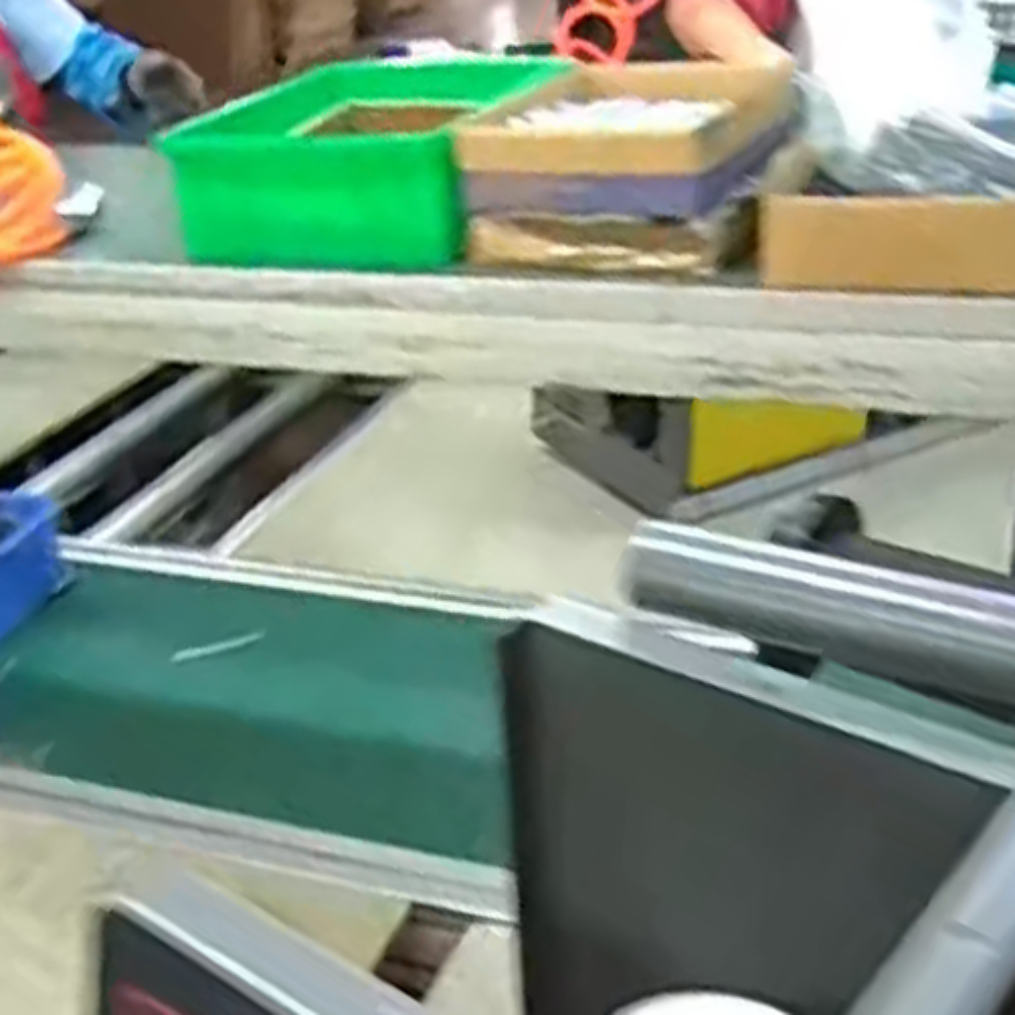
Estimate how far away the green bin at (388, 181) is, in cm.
91.0
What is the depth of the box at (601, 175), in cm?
77.7
